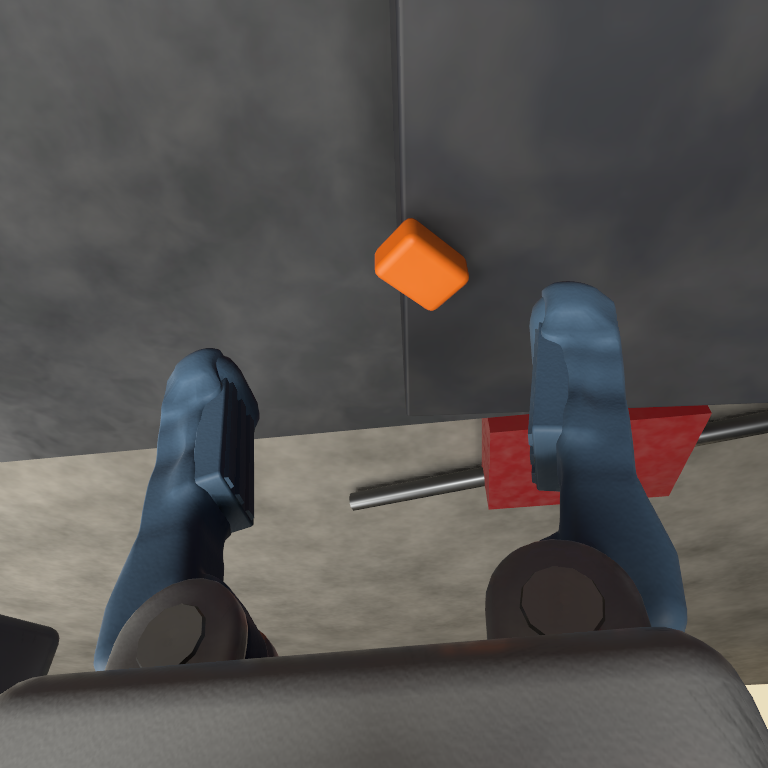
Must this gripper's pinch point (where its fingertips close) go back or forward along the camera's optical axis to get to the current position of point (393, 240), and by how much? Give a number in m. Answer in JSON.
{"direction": "forward", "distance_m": 0.050}

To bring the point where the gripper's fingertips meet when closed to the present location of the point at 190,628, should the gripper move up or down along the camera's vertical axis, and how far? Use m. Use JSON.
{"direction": "down", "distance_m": 0.039}

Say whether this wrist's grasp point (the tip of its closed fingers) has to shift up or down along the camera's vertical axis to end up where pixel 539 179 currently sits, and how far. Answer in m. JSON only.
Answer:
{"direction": "up", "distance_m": 0.057}

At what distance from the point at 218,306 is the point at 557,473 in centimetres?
36.1

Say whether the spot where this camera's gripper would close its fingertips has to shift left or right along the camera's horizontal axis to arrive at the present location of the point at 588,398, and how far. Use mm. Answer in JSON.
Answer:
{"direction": "right", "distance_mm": 34}

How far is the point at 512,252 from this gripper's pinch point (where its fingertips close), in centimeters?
8.6

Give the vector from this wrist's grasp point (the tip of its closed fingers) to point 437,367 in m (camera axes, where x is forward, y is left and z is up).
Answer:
(0.105, -0.023, 0.001)

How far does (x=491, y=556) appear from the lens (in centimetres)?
254.9

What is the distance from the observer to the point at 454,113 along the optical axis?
0.492 ft

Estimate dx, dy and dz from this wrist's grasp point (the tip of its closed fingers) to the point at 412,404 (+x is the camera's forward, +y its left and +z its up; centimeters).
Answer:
(12.3, -1.3, -1.6)

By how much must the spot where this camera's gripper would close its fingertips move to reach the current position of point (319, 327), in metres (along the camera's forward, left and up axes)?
(0.301, 0.052, 0.039)

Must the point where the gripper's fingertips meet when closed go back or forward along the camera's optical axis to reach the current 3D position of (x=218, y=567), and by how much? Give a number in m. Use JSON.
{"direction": "back", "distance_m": 0.032}

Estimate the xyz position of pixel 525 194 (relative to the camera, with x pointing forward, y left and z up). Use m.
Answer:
(0.169, -0.045, 0.060)

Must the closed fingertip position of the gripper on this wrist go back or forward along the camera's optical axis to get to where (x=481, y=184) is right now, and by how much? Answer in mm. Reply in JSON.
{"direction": "forward", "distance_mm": 43}

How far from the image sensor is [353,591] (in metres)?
2.863

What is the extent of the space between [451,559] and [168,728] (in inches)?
105.36

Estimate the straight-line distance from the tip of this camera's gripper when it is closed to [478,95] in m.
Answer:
0.081

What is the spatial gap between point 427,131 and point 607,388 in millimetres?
101

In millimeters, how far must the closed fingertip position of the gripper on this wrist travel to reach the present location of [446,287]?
65

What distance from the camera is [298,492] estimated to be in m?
2.085
